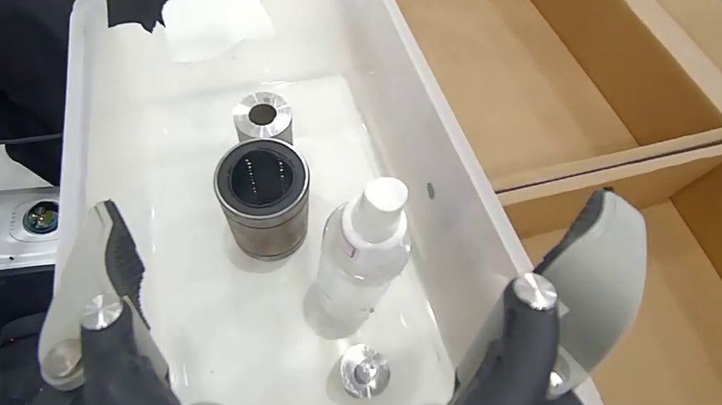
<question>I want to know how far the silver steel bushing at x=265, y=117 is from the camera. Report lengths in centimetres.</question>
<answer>25.9</answer>
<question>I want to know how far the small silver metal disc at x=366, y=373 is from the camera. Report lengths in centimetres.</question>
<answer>23.0</answer>
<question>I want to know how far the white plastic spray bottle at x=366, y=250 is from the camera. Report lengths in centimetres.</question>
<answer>15.3</answer>
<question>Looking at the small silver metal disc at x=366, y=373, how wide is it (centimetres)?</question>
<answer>3.0</answer>
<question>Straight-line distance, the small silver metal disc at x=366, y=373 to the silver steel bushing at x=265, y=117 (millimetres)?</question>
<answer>171</answer>
